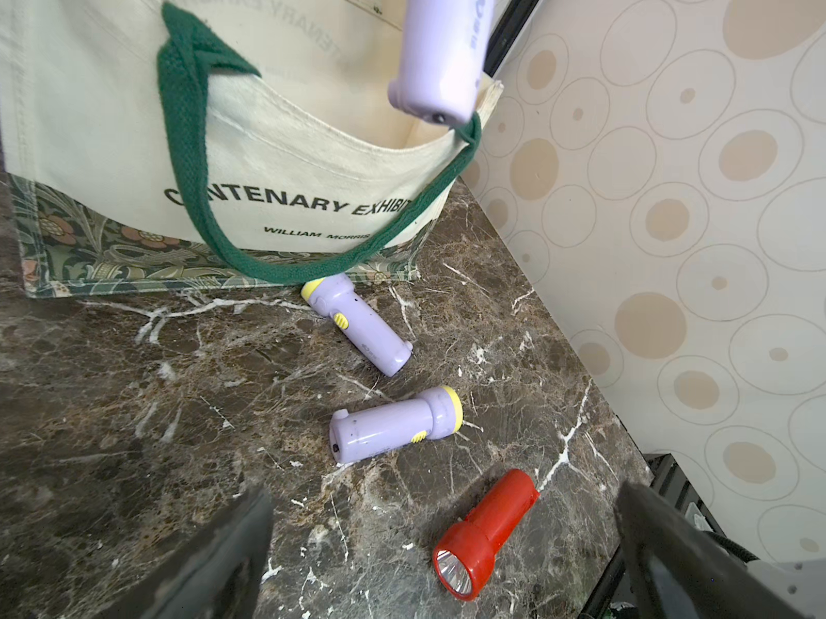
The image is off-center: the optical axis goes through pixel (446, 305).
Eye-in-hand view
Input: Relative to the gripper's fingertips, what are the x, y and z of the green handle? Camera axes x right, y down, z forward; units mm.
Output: [-97, -144, 40]
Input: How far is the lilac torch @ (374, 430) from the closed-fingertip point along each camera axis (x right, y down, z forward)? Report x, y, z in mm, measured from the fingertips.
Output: [-58, 44, 193]
